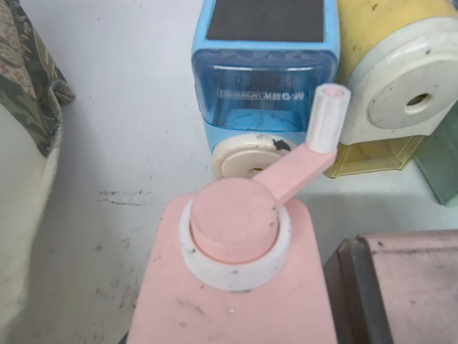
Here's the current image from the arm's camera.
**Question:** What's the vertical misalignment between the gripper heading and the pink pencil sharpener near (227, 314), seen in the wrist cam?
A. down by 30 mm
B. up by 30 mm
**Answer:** B.

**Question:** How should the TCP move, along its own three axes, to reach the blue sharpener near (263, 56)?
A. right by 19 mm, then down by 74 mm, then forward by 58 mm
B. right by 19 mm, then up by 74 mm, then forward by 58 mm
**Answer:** B.

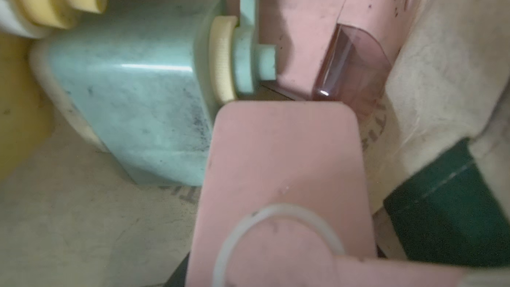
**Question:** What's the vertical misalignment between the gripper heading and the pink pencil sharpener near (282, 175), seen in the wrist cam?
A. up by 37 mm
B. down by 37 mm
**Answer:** A.

